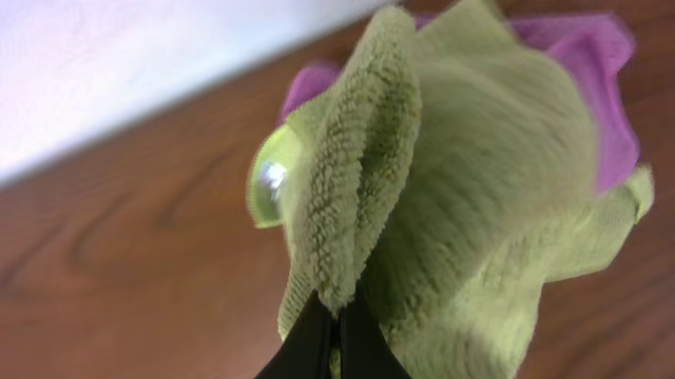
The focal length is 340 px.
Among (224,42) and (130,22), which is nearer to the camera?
(130,22)

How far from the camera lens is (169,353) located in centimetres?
30.7

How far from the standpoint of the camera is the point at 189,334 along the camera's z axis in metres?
0.305

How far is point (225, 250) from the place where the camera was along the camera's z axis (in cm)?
30.7

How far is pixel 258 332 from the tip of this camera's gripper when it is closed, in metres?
0.225

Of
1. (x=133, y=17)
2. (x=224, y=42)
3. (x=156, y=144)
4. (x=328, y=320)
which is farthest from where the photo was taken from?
(x=156, y=144)

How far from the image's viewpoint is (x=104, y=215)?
339mm

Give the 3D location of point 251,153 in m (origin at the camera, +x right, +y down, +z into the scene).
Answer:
(-0.076, -0.032, 0.312)

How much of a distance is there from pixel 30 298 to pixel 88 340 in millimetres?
83

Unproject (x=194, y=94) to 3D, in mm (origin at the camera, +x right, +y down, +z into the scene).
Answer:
(-137, -92, 334)

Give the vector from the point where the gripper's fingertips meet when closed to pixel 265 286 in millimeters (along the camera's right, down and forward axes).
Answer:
(-59, 51, 200)

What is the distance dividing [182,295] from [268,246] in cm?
9.4

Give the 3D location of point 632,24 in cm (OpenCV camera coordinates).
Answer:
(22.6, -12.4, 25.8)

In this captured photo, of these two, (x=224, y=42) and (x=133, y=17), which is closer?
(x=133, y=17)

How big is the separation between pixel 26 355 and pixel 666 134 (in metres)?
0.590

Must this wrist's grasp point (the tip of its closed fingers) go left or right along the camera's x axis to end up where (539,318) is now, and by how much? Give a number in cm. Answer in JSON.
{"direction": "right", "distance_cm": 15.0}

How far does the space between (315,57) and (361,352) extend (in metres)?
0.291

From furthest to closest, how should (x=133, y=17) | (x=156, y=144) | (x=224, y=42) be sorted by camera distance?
1. (x=156, y=144)
2. (x=224, y=42)
3. (x=133, y=17)

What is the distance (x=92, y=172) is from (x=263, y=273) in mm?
214

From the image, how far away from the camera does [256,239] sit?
301mm

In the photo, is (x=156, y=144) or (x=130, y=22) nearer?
(x=130, y=22)

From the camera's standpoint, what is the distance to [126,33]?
27.4 centimetres

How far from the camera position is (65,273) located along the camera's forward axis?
0.340m

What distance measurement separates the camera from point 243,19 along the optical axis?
0.295 m

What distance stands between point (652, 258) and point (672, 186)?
53 mm

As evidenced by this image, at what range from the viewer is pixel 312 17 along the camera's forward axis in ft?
1.018

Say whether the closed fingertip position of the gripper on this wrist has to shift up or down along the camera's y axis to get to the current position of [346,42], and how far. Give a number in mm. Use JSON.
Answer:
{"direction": "up", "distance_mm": 165}
